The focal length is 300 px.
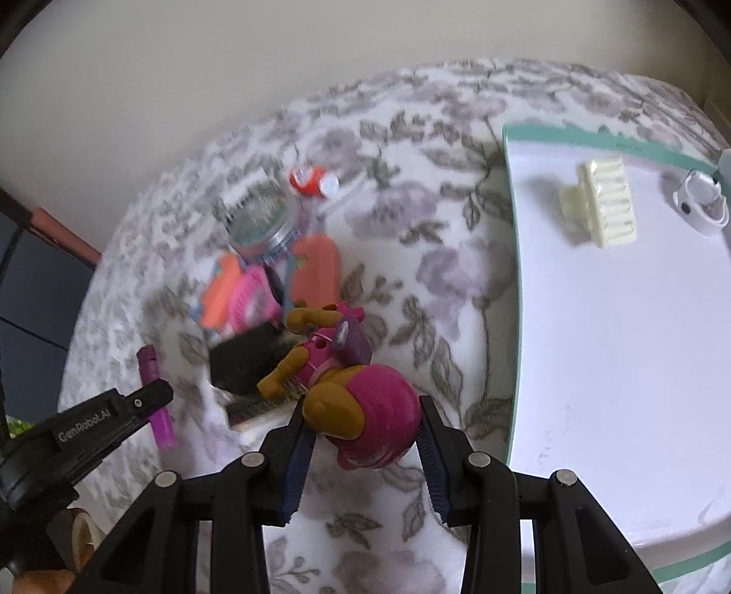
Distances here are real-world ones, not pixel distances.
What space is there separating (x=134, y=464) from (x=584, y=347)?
1.386ft

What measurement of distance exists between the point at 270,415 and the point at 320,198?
0.191 metres

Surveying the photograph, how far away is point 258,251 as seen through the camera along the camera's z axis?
229 millimetres

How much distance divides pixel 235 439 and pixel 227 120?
22.37 inches

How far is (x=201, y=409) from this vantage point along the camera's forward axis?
0.705ft

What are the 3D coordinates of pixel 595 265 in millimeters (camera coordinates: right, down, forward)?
(144, -23, 147)

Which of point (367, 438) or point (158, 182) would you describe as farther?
point (158, 182)

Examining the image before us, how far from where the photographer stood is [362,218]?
0.769 ft

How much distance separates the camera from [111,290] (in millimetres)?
426

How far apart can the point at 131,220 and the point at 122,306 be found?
31.3cm

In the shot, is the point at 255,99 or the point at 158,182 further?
the point at 158,182

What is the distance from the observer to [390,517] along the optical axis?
0.134 m

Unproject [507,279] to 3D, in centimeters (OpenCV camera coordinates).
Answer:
(8.7, -1.2, 17.0)

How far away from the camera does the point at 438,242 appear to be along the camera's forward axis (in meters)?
0.199

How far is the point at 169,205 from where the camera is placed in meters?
0.443

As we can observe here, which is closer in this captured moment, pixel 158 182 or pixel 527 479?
pixel 527 479

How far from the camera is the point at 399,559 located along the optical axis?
11.9cm

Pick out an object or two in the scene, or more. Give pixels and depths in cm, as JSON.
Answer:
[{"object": "cream hair clip", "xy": [601, 205], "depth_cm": 12.2}, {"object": "white tray", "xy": [615, 351], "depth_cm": 12.3}]
